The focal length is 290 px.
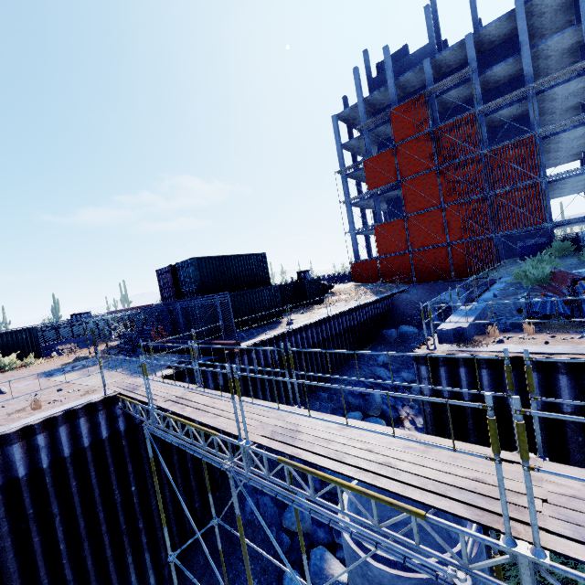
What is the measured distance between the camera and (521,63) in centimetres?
2802

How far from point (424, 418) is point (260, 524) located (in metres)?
7.76

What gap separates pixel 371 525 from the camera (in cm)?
370

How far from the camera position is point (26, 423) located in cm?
838

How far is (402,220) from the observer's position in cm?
3359

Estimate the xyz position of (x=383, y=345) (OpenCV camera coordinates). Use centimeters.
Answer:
(712, 411, 2289)

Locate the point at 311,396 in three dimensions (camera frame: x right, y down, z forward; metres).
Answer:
(1.09, 6.03, 17.00)

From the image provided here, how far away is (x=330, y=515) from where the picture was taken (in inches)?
159

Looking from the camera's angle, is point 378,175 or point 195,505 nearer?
point 195,505

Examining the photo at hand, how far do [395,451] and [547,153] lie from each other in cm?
4075

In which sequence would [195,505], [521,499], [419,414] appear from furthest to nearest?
[419,414] > [195,505] > [521,499]

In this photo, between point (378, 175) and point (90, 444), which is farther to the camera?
point (378, 175)

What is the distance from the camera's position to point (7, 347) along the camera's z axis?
819 inches

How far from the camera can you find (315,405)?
16375 millimetres

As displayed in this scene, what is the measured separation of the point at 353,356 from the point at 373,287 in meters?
13.8

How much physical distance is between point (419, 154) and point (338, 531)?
110ft

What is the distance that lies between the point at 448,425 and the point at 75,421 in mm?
11105

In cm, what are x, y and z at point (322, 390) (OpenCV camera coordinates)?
(179, 591, 1759)

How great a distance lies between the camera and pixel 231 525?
11.5 m

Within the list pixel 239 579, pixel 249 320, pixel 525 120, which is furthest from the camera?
pixel 525 120

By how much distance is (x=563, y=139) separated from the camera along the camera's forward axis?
27469 millimetres

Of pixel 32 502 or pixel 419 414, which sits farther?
pixel 419 414

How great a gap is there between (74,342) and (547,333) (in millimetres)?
31129
